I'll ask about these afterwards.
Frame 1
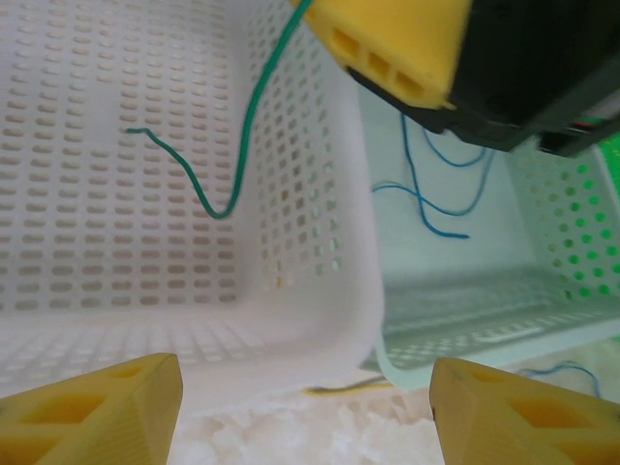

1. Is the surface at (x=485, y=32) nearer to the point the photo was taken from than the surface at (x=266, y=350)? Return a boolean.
True
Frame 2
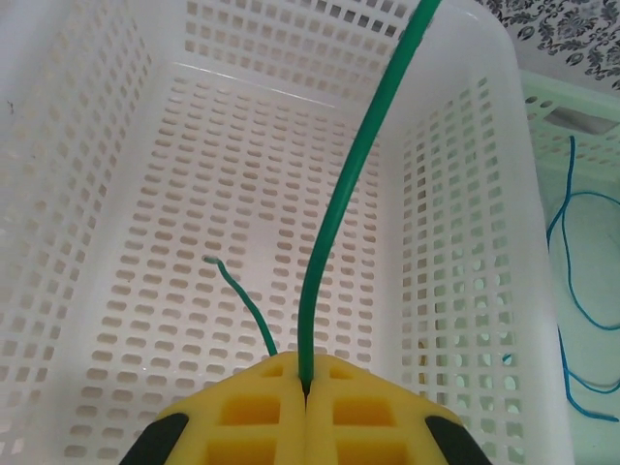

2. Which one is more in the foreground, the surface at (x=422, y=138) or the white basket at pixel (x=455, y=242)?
The white basket at pixel (x=455, y=242)
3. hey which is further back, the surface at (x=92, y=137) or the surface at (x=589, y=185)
The surface at (x=589, y=185)
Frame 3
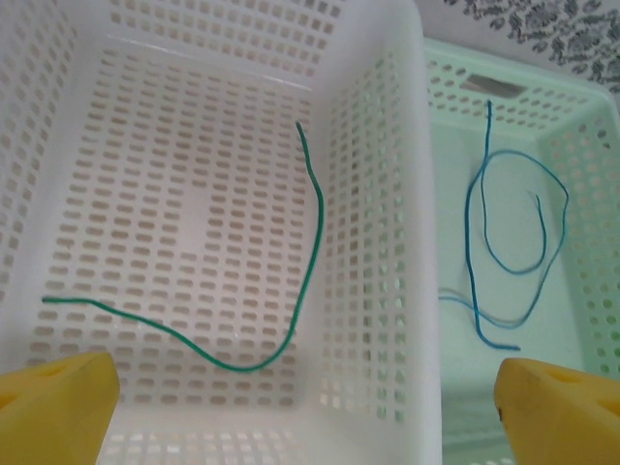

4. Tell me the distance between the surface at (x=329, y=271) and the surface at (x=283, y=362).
About 7.5 cm
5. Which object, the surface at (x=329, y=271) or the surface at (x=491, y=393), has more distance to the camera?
The surface at (x=491, y=393)
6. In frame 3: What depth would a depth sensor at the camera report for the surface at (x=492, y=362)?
About 33.7 cm
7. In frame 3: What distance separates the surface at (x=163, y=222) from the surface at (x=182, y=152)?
About 5.7 cm
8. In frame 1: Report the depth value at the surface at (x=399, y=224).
About 32.2 cm
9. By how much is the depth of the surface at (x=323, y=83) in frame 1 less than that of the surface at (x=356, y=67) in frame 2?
8.2 cm
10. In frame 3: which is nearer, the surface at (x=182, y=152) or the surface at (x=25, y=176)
The surface at (x=25, y=176)
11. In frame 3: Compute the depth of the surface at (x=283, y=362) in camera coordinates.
About 27.5 cm
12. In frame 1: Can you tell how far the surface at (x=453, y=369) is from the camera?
About 8.3 cm
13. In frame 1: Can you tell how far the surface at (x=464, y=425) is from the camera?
About 7.6 cm
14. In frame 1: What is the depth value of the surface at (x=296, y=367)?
About 15.5 cm
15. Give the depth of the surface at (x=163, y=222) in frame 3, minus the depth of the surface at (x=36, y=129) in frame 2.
10.2 cm
